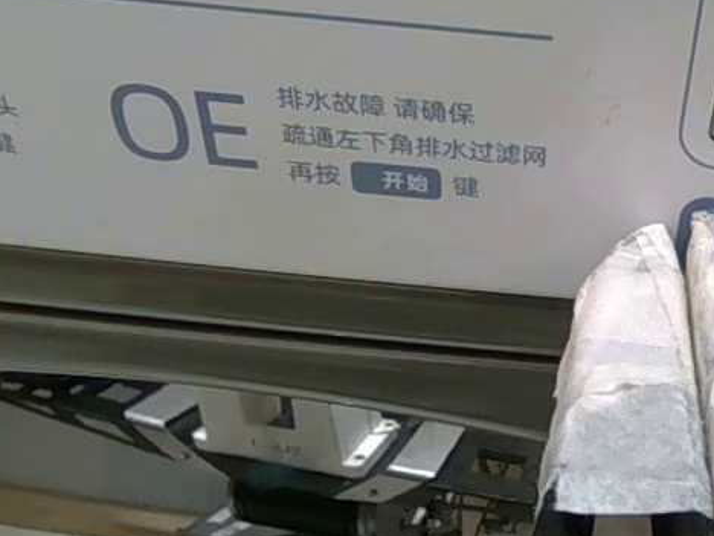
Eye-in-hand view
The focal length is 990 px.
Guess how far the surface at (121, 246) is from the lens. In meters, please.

0.179 m.

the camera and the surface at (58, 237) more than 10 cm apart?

Yes.

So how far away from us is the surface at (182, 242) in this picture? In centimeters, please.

17.6 cm.

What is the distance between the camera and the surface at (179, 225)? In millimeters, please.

174 mm.

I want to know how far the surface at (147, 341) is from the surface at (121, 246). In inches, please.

0.7 in.

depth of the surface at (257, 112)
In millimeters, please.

159 mm.

